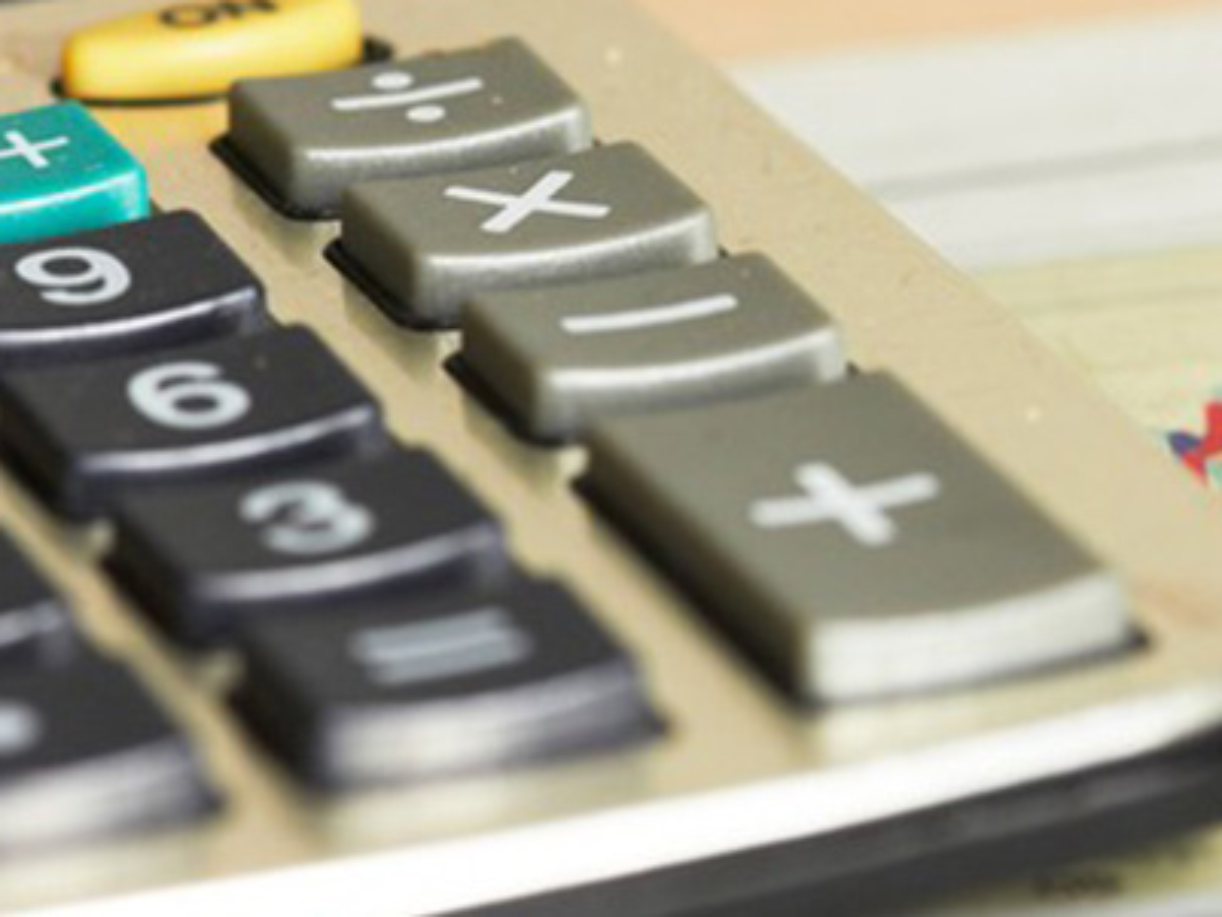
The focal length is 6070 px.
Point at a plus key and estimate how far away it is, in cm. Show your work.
Location: (851, 540)
Edge pixels: (589, 443), (1126, 638)
Size in pixels = sqrt((1126 - 589)^2 + (638 - 443)^2) = 571 px
True size ≈ 1.9 cm
Depth = focal length * true size / size in pixels = 6070 * 1.9 / 571 = 20.2 cm
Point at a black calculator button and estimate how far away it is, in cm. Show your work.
Location: (437, 686)
Edge pixels: (236, 699), (638, 677)
Size in pixels = sqrt((638 - 236)^2 + (699 - 677)^2) = 403 px
True size ≈ 1.3 cm
Depth = focal length * true size / size in pixels = 6070 * 1.3 / 403 = 19.6 cm
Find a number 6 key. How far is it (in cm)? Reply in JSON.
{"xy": [181, 418], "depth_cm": 21.3}
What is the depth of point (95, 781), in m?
0.193
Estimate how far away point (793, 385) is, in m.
0.218
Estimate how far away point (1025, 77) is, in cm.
30.1
